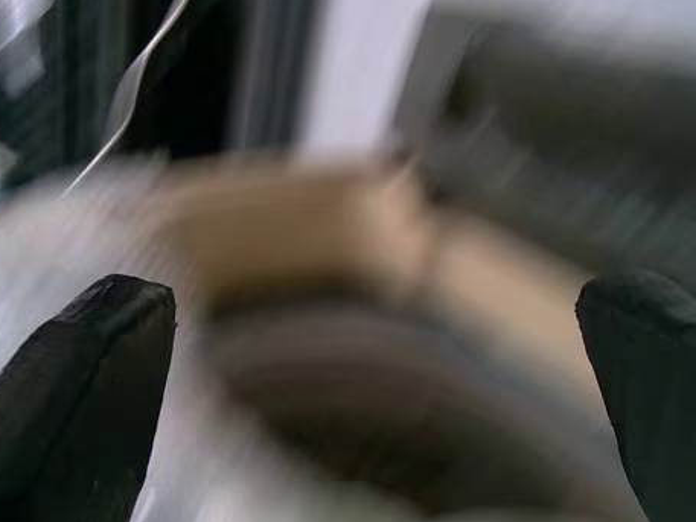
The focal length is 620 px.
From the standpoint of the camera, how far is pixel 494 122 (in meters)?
0.464

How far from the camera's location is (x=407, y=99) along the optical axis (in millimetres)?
511

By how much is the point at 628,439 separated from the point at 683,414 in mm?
12

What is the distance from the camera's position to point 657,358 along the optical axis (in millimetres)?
78

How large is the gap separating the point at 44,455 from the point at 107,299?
0.091 ft

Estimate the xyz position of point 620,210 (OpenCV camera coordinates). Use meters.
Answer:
(0.179, -0.033, 0.404)

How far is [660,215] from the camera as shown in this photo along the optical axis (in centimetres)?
38.8

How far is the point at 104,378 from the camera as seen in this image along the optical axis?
7.0 centimetres

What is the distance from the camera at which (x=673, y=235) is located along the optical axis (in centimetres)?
38.1

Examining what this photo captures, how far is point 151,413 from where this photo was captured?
93 mm

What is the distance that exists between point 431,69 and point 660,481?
45.2cm

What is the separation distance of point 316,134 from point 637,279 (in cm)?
80.3

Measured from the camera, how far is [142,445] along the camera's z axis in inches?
3.49

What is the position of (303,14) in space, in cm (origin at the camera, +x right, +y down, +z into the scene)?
(-6.0, -33.5, 83.2)

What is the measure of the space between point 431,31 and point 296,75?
416 mm

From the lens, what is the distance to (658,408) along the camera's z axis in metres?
0.078

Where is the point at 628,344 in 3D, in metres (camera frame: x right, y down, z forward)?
(0.038, 0.011, 0.084)
